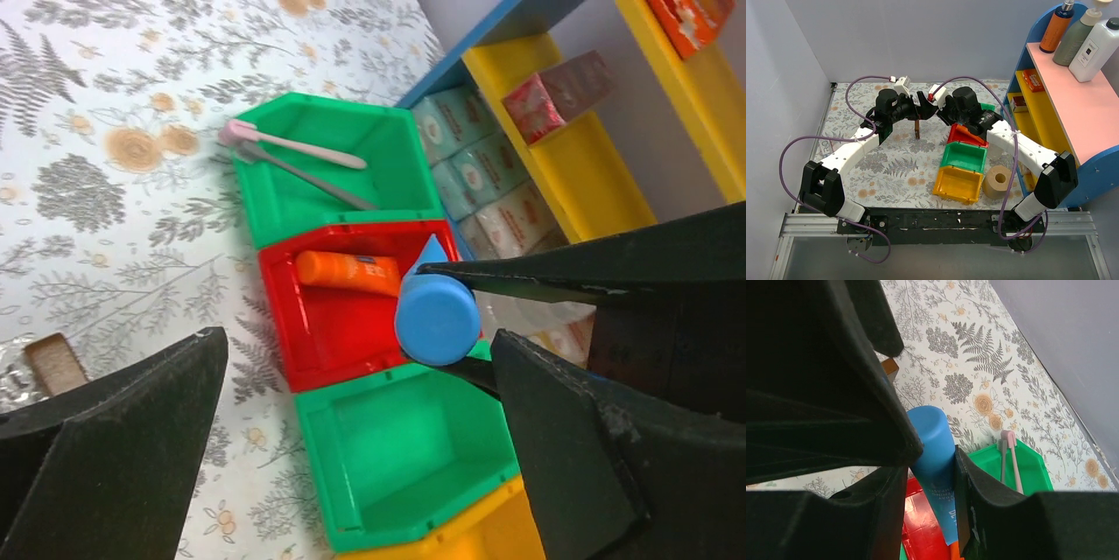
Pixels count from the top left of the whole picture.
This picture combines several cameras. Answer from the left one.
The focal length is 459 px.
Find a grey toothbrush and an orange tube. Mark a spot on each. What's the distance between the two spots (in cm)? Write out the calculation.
Grey toothbrush: pixel (303, 170), depth ≈ 42.0 cm
Orange tube: pixel (345, 269), depth ≈ 39.2 cm
Offset across the image ≈ 10.0 cm
Depth offset = 42.0 - 39.2 = 2.8 cm
Distance = √(offset across the image² + depth offset²) = √(10.0² + 2.8²) = 10.4 cm
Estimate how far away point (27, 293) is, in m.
0.30
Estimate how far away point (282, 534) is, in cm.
34.8
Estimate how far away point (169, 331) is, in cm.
34.7
